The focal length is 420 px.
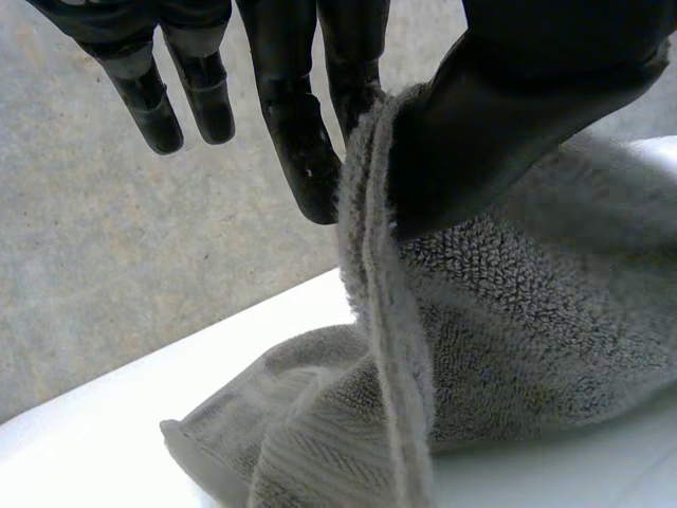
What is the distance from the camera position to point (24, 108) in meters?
0.523

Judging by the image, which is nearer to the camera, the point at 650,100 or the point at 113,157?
the point at 113,157

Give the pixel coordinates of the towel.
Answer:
[518,329]

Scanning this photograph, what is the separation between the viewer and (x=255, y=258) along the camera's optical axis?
65.4cm

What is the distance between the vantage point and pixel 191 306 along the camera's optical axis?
62.6cm

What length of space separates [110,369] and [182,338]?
0.346ft

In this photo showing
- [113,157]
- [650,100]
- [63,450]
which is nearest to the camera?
[63,450]

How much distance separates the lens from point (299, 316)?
22.14 inches

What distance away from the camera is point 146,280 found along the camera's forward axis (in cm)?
59.9

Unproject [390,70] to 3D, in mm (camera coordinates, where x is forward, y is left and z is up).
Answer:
(707, -88, 320)

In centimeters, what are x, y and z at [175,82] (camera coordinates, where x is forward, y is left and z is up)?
(58.1, 23.2, 24.8)

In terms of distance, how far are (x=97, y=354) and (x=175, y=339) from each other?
0.104 m

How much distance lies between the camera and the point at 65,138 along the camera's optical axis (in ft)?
1.781

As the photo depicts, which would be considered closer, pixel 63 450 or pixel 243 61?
pixel 63 450

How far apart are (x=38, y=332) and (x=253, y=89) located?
0.456m

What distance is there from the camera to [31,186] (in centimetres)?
53.5

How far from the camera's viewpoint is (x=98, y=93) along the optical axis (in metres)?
0.551

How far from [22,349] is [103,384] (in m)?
0.113
